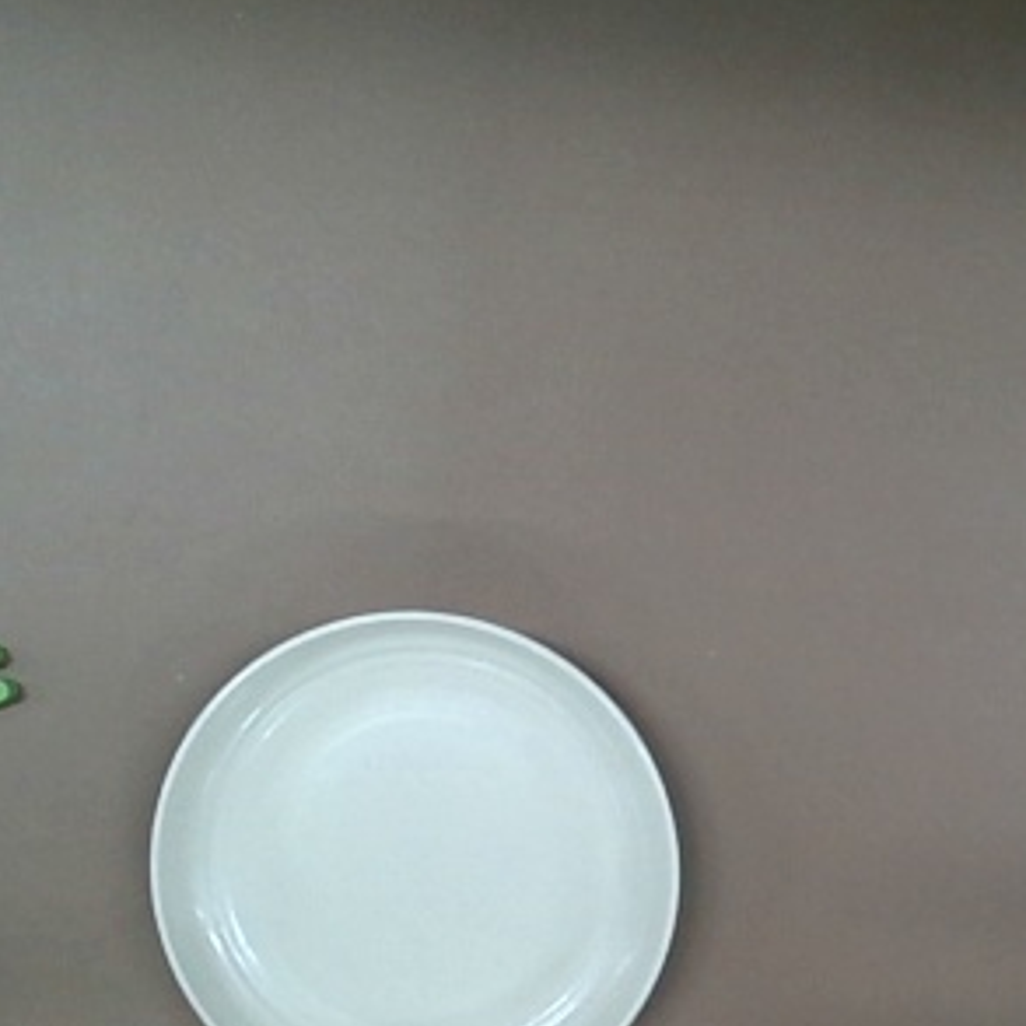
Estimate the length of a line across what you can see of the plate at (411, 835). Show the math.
Real size ≈ 19.8 cm
Opposite edges: (152, 870), (677, 870)
Size in pixels = 677 - 152 = 525 px
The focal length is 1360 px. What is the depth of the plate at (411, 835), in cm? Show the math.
Distance from the camera = focal length · real size / size in pixels = 1360 · 19.8 / 525 = 51.3 cm
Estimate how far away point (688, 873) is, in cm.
53.6
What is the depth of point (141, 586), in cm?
52.3
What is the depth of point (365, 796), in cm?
52.6
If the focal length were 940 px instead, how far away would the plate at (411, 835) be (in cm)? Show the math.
Distance from the camera = focal length · real size / size in pixels = 940 · 19.8 / 525 = 35.5 cm
